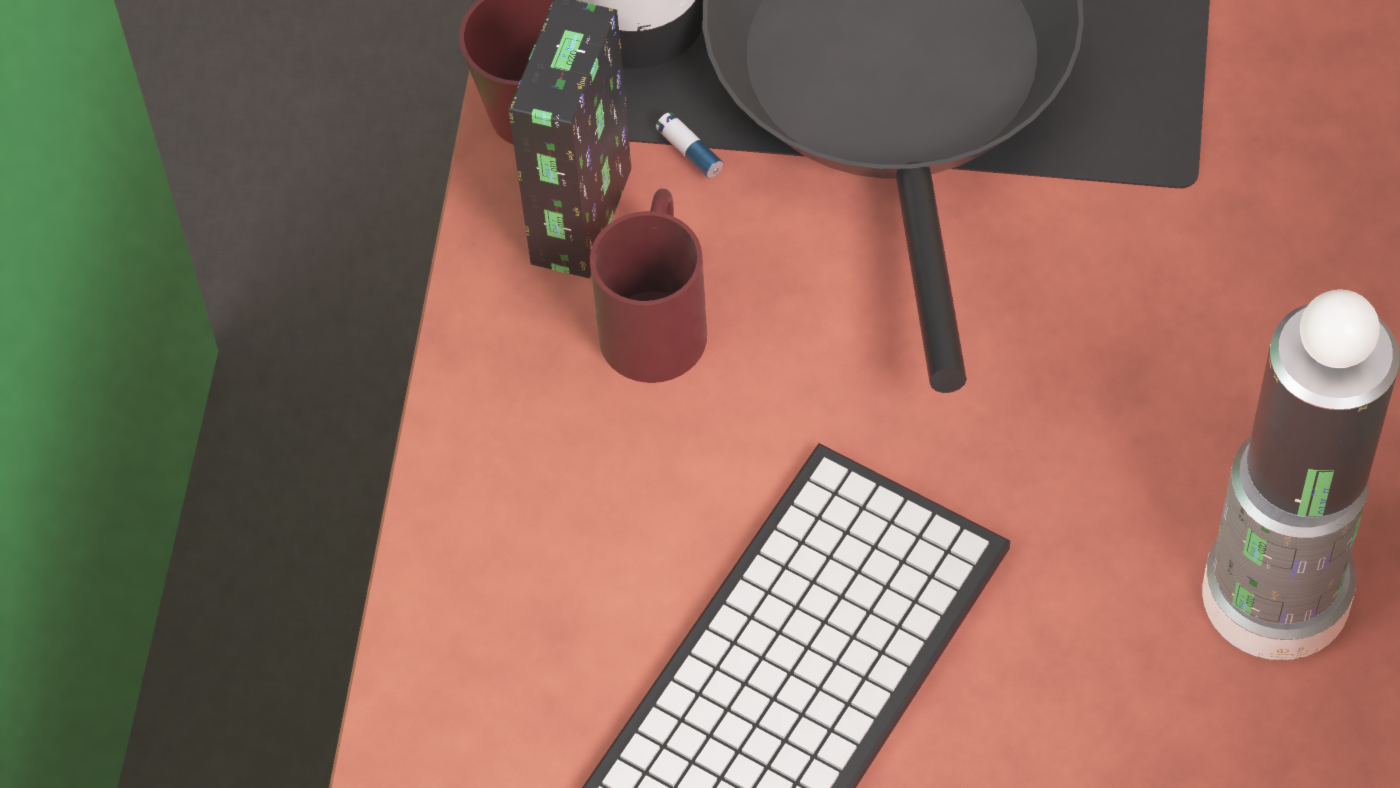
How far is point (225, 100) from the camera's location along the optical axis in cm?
316.9

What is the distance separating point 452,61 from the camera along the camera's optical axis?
3183 millimetres

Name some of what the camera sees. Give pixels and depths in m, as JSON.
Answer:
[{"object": "box", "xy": [571, 134], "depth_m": 1.957}, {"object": "ball", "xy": [1339, 328], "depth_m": 1.695}]

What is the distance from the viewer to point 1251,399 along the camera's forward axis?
79.83 inches

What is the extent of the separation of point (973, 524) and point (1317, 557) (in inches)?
8.75

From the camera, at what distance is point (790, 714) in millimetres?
1912

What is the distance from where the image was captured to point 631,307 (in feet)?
6.488

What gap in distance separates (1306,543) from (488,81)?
1.926 feet

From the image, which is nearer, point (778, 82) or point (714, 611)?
point (714, 611)

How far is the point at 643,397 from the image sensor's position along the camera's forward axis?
2.043 metres

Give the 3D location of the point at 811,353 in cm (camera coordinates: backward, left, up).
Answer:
(-205.5, -6.8, 2.5)

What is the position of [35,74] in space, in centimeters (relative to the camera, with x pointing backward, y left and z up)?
(-240.4, 47.3, 22.7)

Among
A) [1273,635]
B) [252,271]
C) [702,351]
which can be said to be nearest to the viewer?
[1273,635]

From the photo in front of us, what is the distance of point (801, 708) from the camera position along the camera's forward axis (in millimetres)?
1914

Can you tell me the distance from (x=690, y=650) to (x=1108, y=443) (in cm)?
28.6

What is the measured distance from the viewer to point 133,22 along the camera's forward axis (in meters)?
3.220

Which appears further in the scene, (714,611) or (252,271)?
(252,271)

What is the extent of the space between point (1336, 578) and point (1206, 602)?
9.1 centimetres
